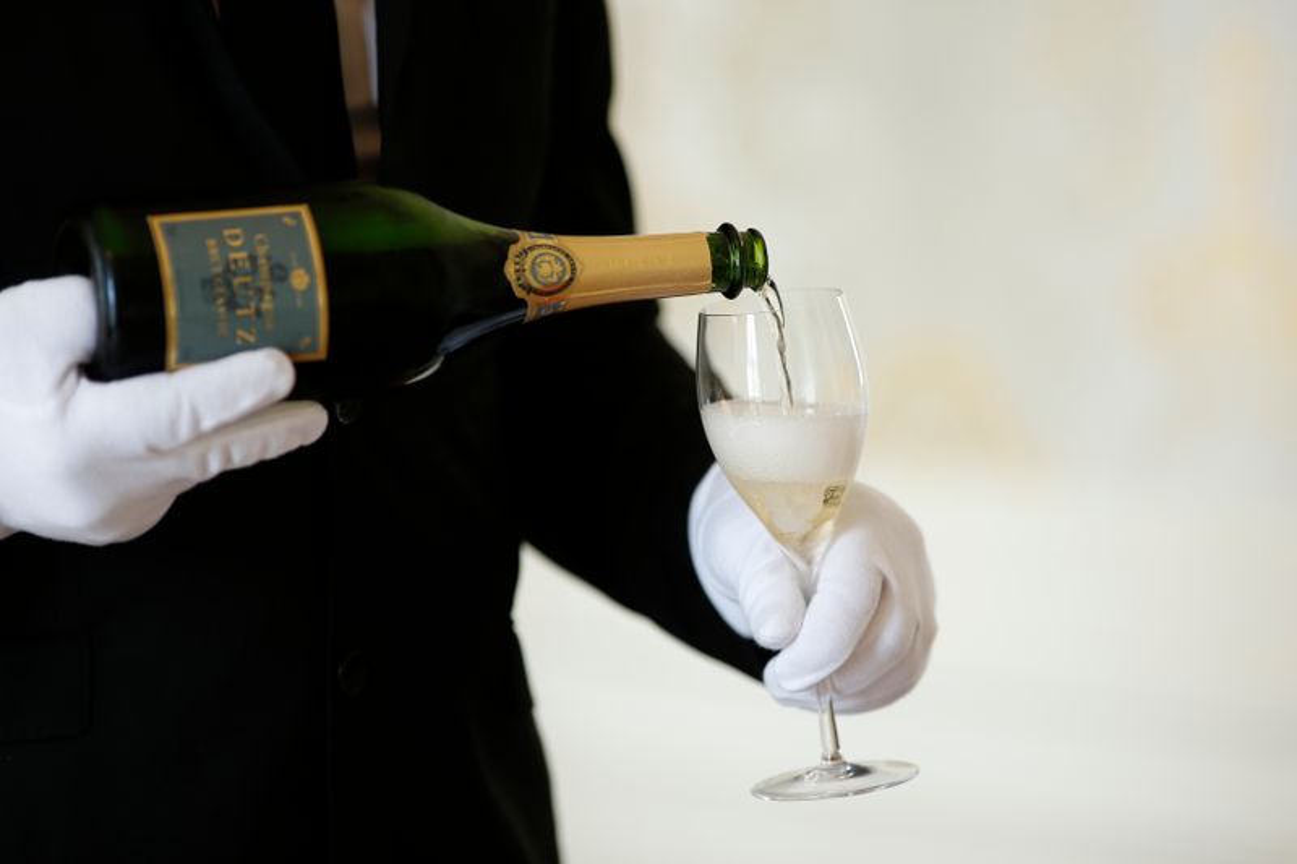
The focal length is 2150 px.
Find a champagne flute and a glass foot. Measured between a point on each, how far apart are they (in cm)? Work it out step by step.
Champagne flute: at (790, 459), depth ≈ 90.6 cm
Glass foot: at (834, 780), depth ≈ 94.7 cm
Offset in the image plane ≈ 14.4 cm
Depth offset = 94.7 - 90.6 = 4.1 cm
Straight-line distance = sqrt(offset in the image plane^2 + depth offset^2) = sqrt(14.4^2 + 4.1^2) = 15.0 cm
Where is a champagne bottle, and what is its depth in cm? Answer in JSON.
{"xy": [362, 281], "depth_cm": 87.0}
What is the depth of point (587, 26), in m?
1.10
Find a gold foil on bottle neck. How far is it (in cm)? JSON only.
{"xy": [605, 269], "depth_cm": 90.4}
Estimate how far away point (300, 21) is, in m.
0.90
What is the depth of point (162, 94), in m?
0.87
